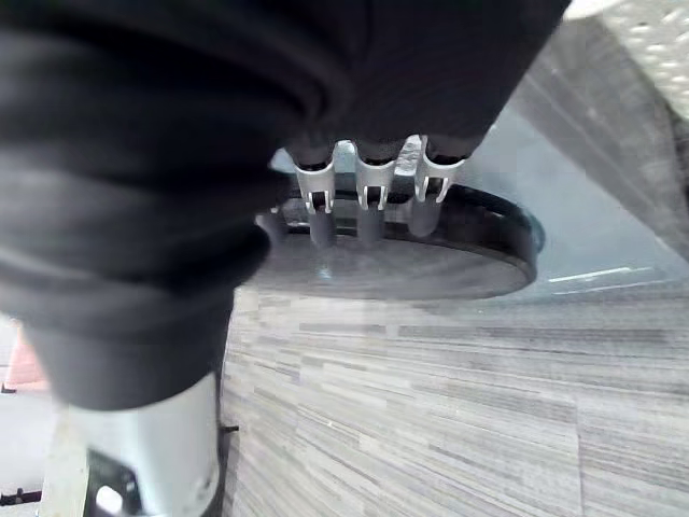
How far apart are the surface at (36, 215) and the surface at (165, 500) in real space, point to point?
8.4 centimeters
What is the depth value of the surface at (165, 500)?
9.5 centimeters
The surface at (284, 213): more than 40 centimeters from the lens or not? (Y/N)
N
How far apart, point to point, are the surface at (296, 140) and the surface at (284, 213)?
15.9 centimeters
